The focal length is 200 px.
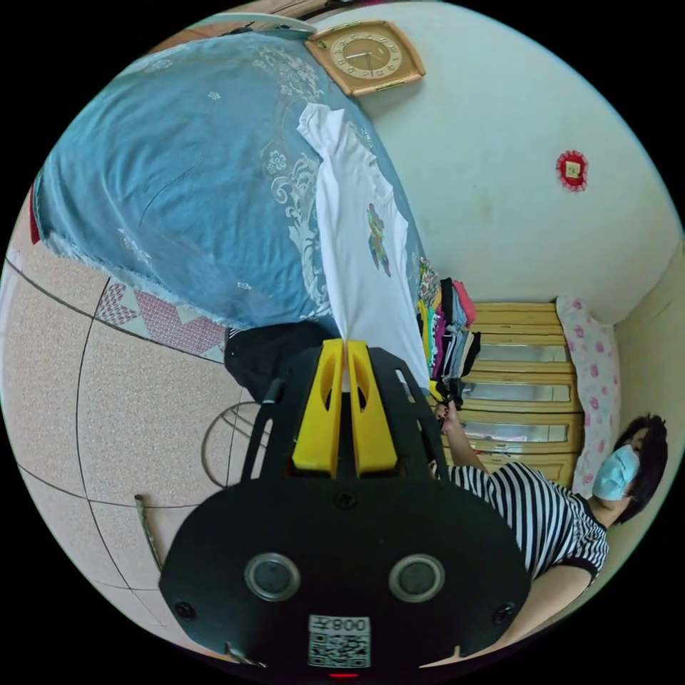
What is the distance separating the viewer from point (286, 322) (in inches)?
18.78

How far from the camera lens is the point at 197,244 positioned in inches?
8.45

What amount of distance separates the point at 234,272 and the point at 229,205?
0.104 m

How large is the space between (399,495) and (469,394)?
2.338 meters

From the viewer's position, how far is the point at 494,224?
3.434 ft

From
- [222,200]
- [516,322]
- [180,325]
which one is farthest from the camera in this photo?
[516,322]

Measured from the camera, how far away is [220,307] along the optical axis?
1.379 ft

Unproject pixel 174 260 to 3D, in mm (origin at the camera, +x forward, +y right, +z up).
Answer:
(236, -280, 145)

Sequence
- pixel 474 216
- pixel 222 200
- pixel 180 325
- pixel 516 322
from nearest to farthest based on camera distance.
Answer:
pixel 222 200
pixel 180 325
pixel 474 216
pixel 516 322

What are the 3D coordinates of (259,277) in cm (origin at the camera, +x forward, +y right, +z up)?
(30.6, -14.5, 12.1)

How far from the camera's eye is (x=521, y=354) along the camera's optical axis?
1689 mm

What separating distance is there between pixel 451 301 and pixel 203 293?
1762 millimetres

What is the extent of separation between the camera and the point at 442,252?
1.483 m

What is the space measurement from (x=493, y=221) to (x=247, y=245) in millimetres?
1627

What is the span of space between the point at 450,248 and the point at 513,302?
1217 millimetres

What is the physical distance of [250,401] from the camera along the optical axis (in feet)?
3.052

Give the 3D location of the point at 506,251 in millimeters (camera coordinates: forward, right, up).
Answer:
(1240, 1350, 822)

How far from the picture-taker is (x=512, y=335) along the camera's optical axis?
5.745 ft

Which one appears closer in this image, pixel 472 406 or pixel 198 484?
pixel 198 484

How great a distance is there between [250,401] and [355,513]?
3.395ft

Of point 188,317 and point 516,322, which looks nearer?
point 188,317

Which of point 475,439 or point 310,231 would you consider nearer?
point 310,231

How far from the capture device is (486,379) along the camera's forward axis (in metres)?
1.824
